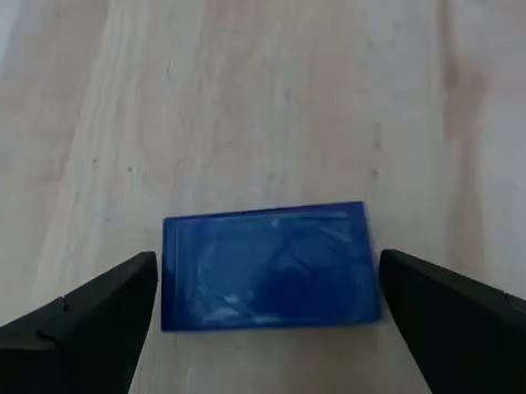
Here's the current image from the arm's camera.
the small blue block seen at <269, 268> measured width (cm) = 3.3
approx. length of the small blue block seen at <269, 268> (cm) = 6.1
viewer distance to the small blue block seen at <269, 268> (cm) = 10.2
